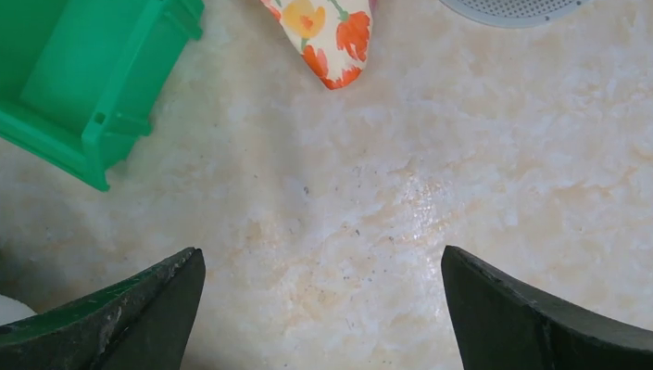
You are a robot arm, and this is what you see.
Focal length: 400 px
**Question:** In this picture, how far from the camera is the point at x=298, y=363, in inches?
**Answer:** 13.5 in

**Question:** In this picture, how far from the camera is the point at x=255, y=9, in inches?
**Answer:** 13.3 in

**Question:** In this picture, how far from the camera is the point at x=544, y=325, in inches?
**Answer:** 3.1 in

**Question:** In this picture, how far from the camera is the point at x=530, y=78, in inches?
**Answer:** 13.4 in

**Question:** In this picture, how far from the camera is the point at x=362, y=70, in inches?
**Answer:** 13.4 in

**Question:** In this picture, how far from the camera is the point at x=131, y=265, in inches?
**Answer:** 13.4 in

